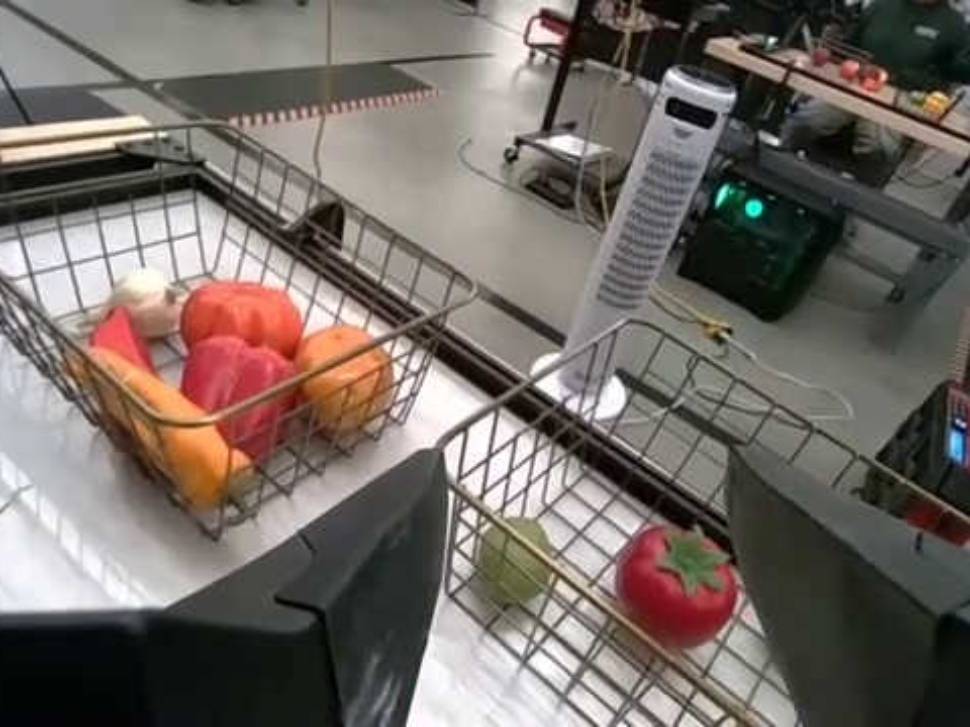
- How do I reposition the tool tip sideways and up or down so it's aimed at the small round green toy fruit at x=516, y=574 in centimeters? Leave out the unit. Use signs: + is right and down.
= [-1.7, +19.4]
- End effector frame, image vertical: up or down toward the red fruit at x=673, y=584?
= down
- Lateral shift needed to align the end effector with the red fruit at x=673, y=584 in centimeters? Leave out the unit. Count right as positive.
= +7.4
- How far is the small round green toy fruit at x=516, y=574 beyond where the jaws currently end, along the gripper axis in centimeters? Leave out the unit.
= 22.2
- Distance the end effector must still advance to draw even with the red fruit at x=673, y=584 in centimeters? Leave out the unit.
= 21.2
